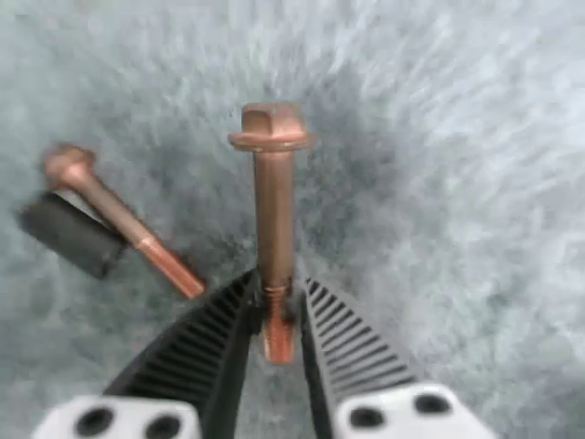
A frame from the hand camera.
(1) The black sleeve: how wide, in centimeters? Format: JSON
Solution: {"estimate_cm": 1.9}
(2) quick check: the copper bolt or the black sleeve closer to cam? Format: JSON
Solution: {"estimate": "copper bolt"}
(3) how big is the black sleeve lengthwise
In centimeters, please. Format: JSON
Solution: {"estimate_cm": 4.0}
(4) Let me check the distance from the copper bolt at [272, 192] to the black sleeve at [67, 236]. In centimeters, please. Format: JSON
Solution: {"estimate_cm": 10.1}
